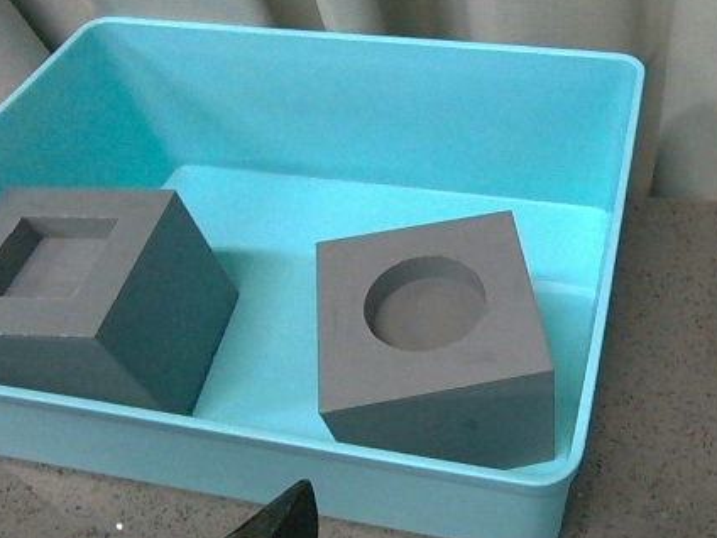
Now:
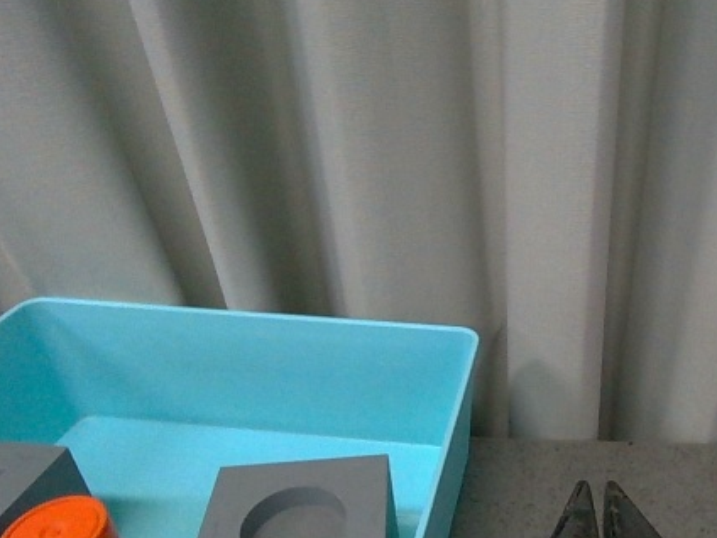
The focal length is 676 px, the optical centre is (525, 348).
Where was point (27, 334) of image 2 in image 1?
[99, 64]
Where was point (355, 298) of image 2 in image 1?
[482, 15]
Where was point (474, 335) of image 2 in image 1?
[638, 66]
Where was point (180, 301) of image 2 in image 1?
[269, 23]
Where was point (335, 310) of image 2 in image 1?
[454, 32]
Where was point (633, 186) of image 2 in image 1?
out of view
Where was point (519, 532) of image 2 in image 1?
[677, 308]
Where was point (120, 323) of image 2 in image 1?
[202, 50]
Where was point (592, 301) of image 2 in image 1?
out of view
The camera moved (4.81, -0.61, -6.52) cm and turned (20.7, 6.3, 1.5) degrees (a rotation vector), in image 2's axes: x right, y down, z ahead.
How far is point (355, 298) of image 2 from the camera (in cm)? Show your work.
Match in image 1: (482, 15)
Lens distortion: small
Without the rotation = (482, 15) rotated by (-20.7, -6.3, -1.5) degrees = (409, 282)
Parallax in x = 409 - 355 = 54 px
Pixels from centre = 409 - 525 = -116 px
Depth = (focal length * move right - pixels from centre * move ahead) / parallax = (676 * 4.81 - (-116) * (-6.52)) / 54 = (3251.56 - 756.32) / 54 = 2495.24 / 54 = 46.2 cm
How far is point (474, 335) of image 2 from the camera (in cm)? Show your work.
Match in image 1: (638, 66)
Lens distortion: small
Without the rotation = (638, 66) rotated by (-20.7, -6.3, -1.5) degrees = (553, 325)
Parallax in x = 553 - 474 = 79 px
Pixels from centre = 553 - 525 = 28 px
Depth = (focal length * move right - pixels from centre * move ahead) / parallax = (676 * 4.81 - 28 * (-6.52)) / 79 = (3251.56 - (-182.56)) / 79 = 3434.12 / 79 = 43.5 cm
